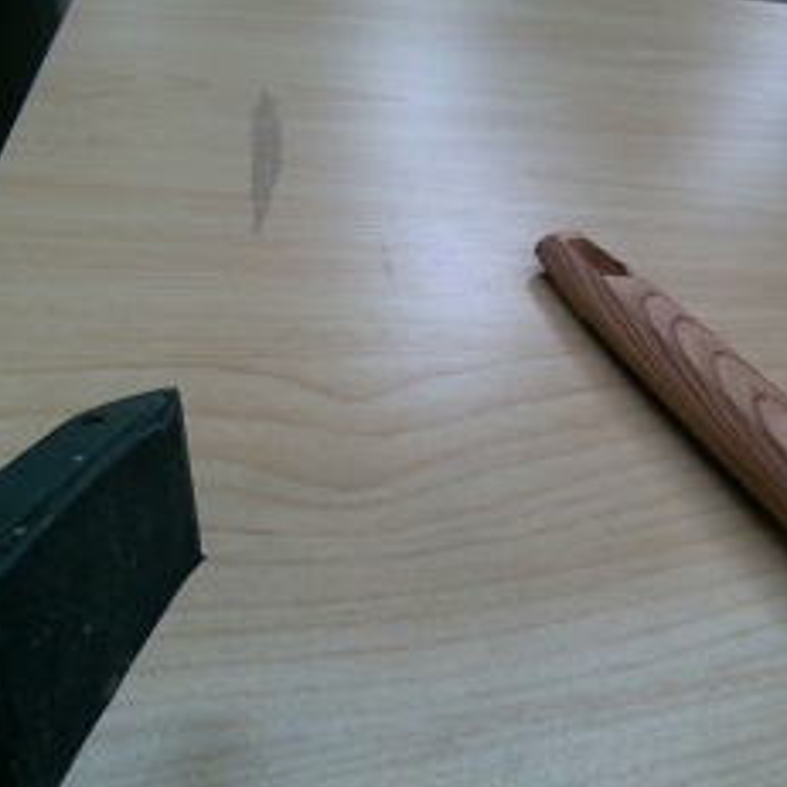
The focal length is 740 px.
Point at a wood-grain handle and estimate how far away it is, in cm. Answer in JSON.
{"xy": [785, 458], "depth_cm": 15.1}
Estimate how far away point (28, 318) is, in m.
0.168
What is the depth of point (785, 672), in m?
0.136
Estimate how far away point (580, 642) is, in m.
0.134
